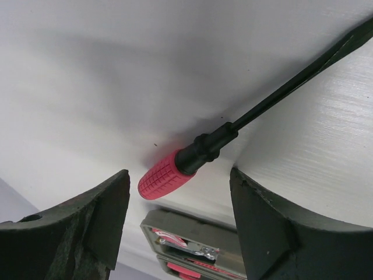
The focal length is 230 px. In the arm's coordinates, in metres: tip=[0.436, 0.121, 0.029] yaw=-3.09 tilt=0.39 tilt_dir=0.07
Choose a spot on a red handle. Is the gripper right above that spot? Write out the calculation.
Red handle: at (166, 173)
Going straight down, the gripper lands at: (180, 173)
Error right in the picture ≈ -0.007 m
Error up in the picture ≈ 0.004 m
Picture right, in the arm's axes = (cos(yaw), sin(yaw)) = (cos(-3.09), sin(-3.09)) = (-0.999, -0.052)
Picture up, in the arm's axes = (-sin(yaw), cos(yaw)) = (0.052, -0.999)
Move = error right × picture right + error up × picture up = -0.007 × (-0.999, -0.052) + 0.004 × (0.052, -0.999) = (0.007, -0.004) m
New position = tip + move = (0.436, 0.121) + (0.007, -0.004) = (0.443, 0.117) m
Length of the move = √(0.007² + (-0.004)²) = 0.008 m
Lined up (within 0.02 m)? 0.008 < 0.02, so yes
